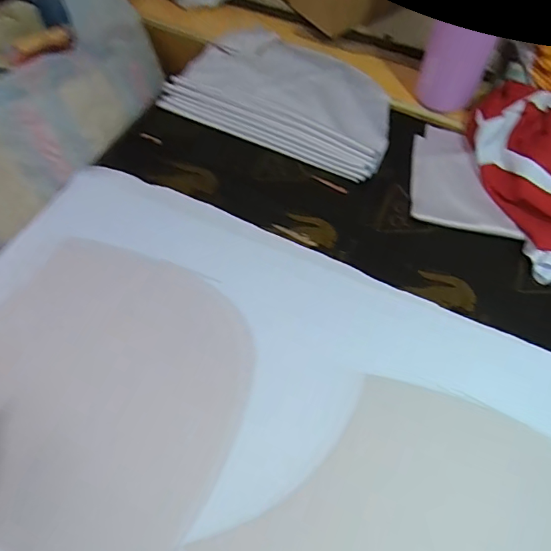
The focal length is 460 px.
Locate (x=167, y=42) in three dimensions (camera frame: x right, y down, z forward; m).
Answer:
(-0.206, -0.444, 0.875)

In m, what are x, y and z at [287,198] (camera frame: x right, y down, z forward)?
(0.017, -0.113, 0.674)

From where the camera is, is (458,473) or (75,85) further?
(75,85)

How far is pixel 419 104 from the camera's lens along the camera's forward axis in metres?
0.74

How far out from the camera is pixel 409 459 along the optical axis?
0.50m

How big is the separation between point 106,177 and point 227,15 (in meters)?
0.43

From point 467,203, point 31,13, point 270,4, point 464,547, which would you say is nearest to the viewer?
point 464,547

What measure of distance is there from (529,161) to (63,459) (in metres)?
0.70

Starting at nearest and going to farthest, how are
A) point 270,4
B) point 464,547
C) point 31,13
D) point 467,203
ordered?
point 464,547
point 467,203
point 31,13
point 270,4

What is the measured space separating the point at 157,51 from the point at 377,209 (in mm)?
546

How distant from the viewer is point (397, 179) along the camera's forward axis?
2.225ft

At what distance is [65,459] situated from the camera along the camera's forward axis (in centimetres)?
51.2

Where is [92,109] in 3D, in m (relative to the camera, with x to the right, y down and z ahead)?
(-0.301, -0.273, 0.756)

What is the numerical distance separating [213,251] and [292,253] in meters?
0.12

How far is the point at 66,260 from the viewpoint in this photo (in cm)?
60.6

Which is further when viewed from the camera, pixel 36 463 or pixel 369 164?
pixel 369 164

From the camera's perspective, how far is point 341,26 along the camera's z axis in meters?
0.79

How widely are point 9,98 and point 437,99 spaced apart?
0.66 metres

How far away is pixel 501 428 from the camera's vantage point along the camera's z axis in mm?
497

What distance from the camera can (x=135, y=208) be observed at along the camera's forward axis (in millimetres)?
671

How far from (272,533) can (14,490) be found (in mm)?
277

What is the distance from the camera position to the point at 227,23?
864 millimetres

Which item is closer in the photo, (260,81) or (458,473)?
(458,473)
